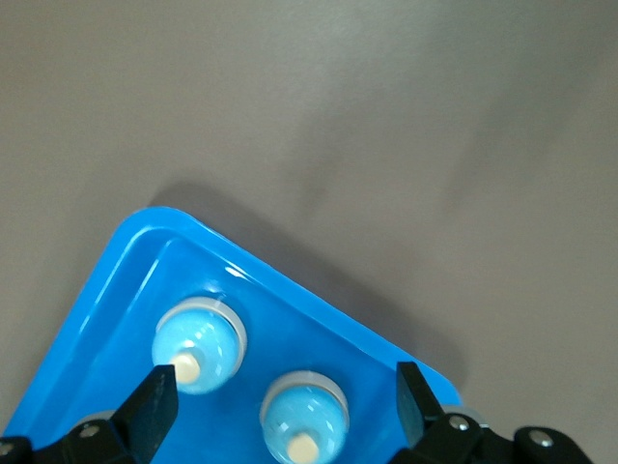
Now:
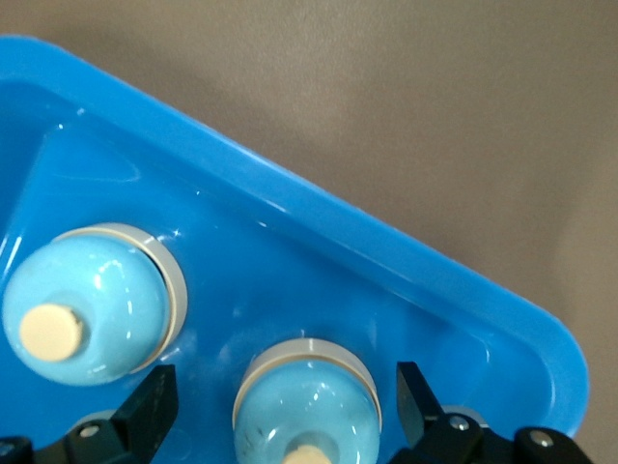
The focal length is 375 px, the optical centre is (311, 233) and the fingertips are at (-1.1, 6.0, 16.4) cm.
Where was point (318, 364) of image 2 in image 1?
[312, 389]
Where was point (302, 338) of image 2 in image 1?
[305, 369]
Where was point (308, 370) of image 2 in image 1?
[307, 392]
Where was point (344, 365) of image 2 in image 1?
[328, 390]
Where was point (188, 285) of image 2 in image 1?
[247, 332]
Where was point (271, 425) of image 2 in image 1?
[285, 421]
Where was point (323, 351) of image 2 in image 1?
[317, 381]
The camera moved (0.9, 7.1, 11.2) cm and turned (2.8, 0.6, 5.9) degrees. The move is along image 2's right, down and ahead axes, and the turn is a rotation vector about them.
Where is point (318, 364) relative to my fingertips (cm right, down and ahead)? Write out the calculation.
Match in image 1: (312, 389)
Lens distortion: small
With the camera's turn undone = (312, 389) rotated by (-2.8, -0.6, -5.9) degrees = (325, 410)
Shift in y = 410 - 364 = 46 px
Pixels from centre = 410 - 233 = 177 px
Depth = (focal length × move down - pixels from centre × move ahead) / shift = (375 × 7.1 - 177 × 11.2) / 46 = (2662.5 - 1982.4) / 46 = 680.1 / 46 = 14.8 cm
Right of the camera = (x - centre x) × depth / focal length = (318 - 311) × 14.8 / 375 = 0.3 cm
Down from the camera = (y - centre y) × depth / focal length = (364 - 233) × 14.8 / 375 = 5.2 cm
Offset = (right, down, depth) - fingertips = (0.3, 5.2, 14.8) - (-1.1, 6.0, 16.4) = (1.4, -0.8, -1.6) cm
Is that point where the fingertips would close? yes
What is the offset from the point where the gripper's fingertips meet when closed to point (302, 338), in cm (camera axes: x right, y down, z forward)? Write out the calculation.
Match in image 1: (305, 369)
Lens distortion: small
With the camera's turn undone = (305, 369) rotated by (-2.8, -0.6, -5.9) degrees = (316, 390)
Shift in y = 390 - 338 = 52 px
Pixels from centre = 390 - 233 = 157 px
Depth = (focal length × move down - pixels from centre × move ahead) / shift = (375 × 7.1 - 157 × 11.2) / 52 = (2662.5 - 1758.4) / 52 = 904.1 / 52 = 17.4 cm
Right of the camera = (x - centre x) × depth / focal length = (302 - 311) × 17.4 / 375 = -0.4 cm
Down from the camera = (y - centre y) × depth / focal length = (338 - 233) × 17.4 / 375 = 4.9 cm
Offset = (right, down, depth) - fingertips = (-0.4, 4.9, 17.4) - (-1.1, 6.0, 16.4) = (0.7, -1.1, 1.0) cm
Is that point where the fingertips would close? maybe
